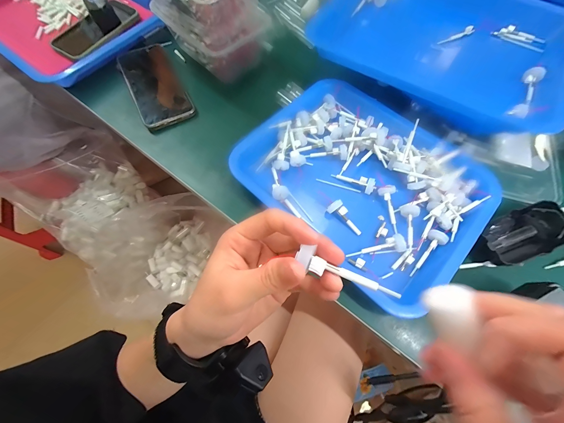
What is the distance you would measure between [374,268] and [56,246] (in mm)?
1184

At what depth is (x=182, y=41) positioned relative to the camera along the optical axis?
411 mm

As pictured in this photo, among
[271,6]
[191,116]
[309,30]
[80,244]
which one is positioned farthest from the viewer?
[80,244]

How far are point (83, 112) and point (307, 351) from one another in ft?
2.804

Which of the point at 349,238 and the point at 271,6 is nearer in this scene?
the point at 349,238

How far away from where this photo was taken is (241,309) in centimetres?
15.1

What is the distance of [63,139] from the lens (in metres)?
0.634

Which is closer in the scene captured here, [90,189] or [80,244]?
[90,189]

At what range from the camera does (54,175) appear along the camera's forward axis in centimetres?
62.0

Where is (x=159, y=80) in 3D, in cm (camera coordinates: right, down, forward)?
(-19.2, -20.6, 37.6)

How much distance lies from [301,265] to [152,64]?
43.3 centimetres

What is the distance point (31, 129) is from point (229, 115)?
552 mm

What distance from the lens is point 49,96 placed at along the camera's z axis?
0.581 metres

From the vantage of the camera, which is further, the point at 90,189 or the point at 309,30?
the point at 90,189

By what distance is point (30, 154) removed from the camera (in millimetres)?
614

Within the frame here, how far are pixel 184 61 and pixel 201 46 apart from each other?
7.9 cm

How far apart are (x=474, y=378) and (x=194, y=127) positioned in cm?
38.9

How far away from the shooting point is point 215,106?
1.237 ft

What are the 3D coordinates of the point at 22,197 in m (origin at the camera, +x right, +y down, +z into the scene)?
(-0.670, -0.037, 0.618)

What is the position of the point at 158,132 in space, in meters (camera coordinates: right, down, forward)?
(-0.181, -0.116, 0.351)

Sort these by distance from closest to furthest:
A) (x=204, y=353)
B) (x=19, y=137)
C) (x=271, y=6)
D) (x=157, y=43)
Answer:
(x=204, y=353), (x=157, y=43), (x=271, y=6), (x=19, y=137)

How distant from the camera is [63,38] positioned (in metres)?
0.432

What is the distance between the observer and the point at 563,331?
0.088 meters
